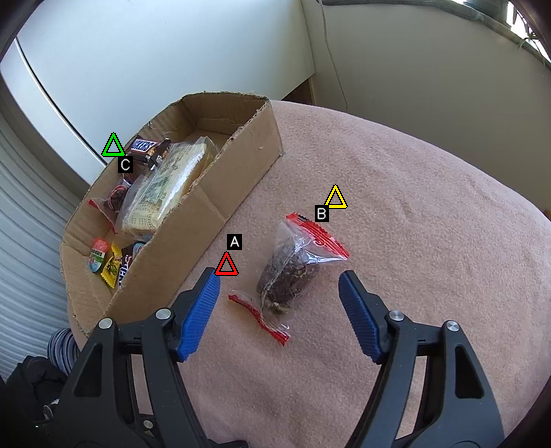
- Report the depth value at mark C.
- As far as I can tell, mark C is 9.2 inches from the camera.
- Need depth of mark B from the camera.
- From the lens, mark B is about 6.8 inches away.
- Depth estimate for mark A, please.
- The camera is separated from mark A by 6.5 inches.
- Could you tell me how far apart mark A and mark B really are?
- As the crow flies, mark A to mark B is 4.1 inches.
